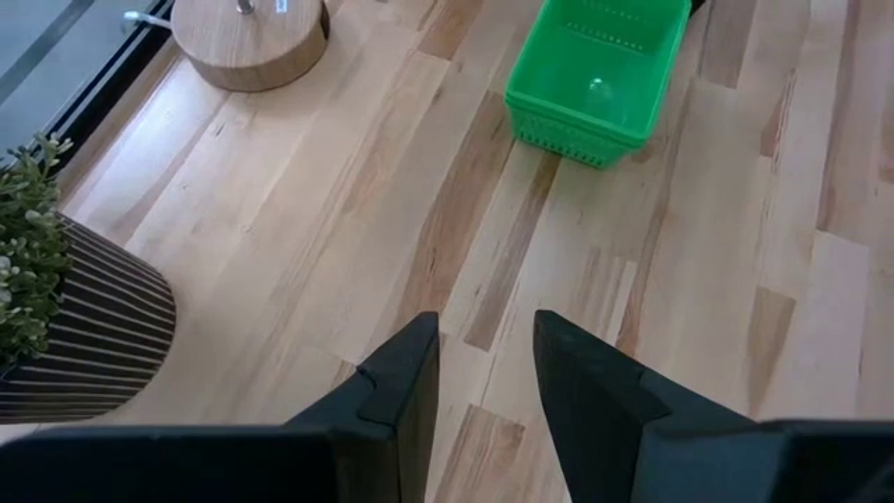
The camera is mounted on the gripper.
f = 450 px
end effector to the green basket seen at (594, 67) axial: 37.7 cm.
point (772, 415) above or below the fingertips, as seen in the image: Below.
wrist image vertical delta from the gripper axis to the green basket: Up by 7.7 cm.
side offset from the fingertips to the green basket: Right by 12.8 cm.
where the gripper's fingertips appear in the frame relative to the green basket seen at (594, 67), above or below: Below.
